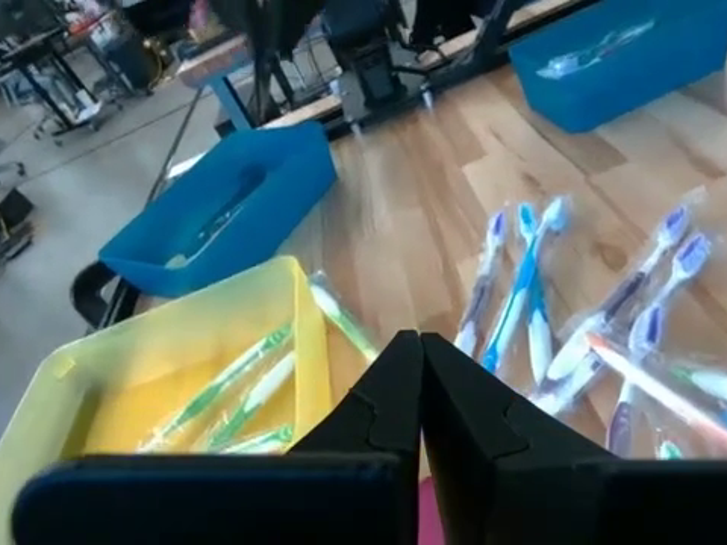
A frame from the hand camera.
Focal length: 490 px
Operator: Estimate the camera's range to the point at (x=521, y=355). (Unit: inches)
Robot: 12.6 inches
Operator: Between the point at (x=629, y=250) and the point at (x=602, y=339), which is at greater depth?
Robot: The point at (x=629, y=250)
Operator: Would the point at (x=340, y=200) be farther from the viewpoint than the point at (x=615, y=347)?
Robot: Yes
